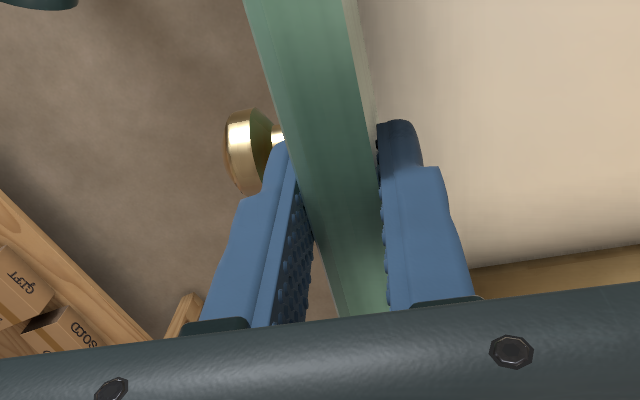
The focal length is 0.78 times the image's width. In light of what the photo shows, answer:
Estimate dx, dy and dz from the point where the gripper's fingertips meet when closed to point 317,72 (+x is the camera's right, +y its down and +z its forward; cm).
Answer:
(-0.9, -1.4, -4.8)

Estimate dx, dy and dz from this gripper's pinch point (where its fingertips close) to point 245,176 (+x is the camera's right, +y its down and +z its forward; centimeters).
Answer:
(-3.2, 0.5, 0.8)

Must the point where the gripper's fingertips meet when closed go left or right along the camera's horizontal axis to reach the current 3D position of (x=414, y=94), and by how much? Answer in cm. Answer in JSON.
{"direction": "right", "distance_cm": 2.9}

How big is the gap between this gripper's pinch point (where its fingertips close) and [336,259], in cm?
3.5

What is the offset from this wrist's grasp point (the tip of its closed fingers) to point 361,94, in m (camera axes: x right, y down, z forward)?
(0.001, -0.011, -0.042)

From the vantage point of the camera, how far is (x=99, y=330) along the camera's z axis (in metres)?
1.270

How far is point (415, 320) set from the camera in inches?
2.52

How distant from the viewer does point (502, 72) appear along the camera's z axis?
7.57 inches

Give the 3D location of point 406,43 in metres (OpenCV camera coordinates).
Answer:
(0.032, -0.058, 0.188)

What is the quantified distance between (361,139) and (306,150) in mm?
13

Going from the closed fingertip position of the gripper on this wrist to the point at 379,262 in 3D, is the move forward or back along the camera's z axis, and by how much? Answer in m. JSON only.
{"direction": "back", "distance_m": 0.021}

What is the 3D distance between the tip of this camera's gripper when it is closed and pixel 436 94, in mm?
66

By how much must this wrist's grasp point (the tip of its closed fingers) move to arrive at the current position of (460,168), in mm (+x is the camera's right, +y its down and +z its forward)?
(52, -1, 64)

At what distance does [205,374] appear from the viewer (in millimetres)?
65

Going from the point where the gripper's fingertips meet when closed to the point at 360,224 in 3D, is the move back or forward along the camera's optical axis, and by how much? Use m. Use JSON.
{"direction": "back", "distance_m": 0.028}

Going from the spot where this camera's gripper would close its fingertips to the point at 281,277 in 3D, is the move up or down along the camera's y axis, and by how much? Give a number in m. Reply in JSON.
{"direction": "down", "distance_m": 0.028}

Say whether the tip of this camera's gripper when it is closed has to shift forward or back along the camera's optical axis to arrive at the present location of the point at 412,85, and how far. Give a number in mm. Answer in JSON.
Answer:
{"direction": "forward", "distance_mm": 44}

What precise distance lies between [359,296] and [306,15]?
76mm

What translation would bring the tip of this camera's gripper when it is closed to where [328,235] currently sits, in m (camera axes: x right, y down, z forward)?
(-0.006, 0.021, -0.025)
